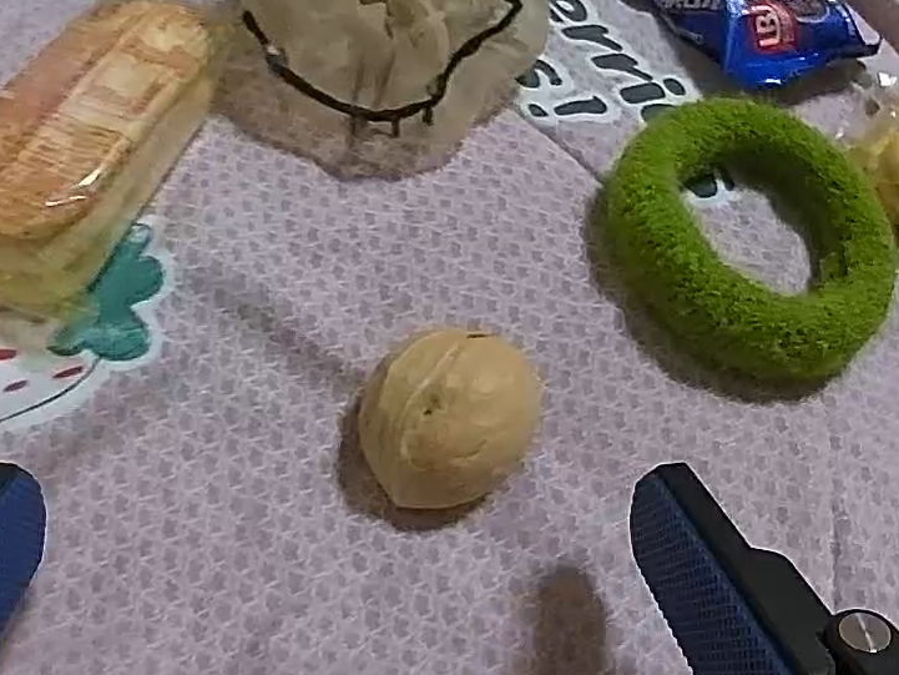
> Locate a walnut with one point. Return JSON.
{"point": [448, 429]}
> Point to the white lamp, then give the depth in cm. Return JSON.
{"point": null, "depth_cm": null}
